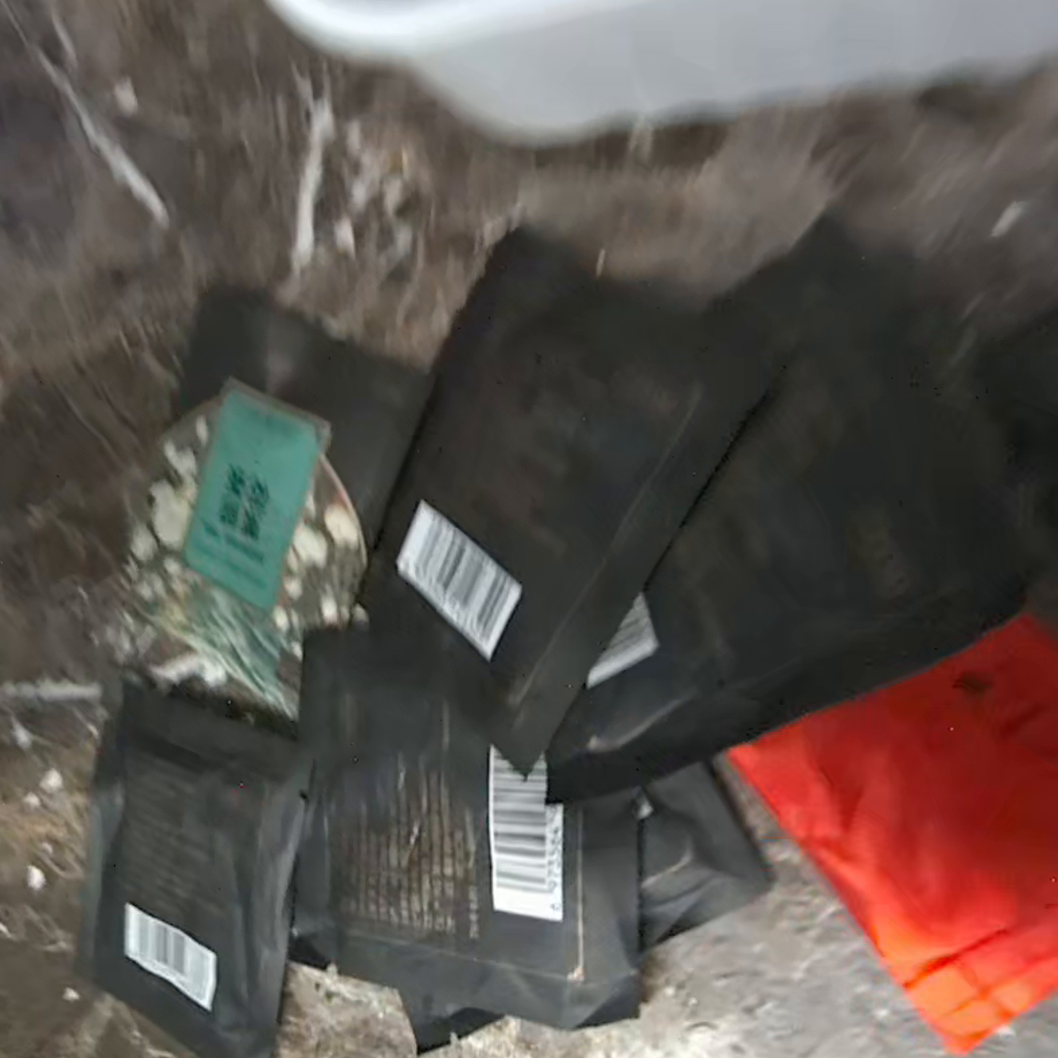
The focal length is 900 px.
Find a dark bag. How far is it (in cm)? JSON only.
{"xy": [195, 779], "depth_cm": 24.5}
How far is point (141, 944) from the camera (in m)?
0.261
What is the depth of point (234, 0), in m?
0.250
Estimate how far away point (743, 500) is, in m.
0.165
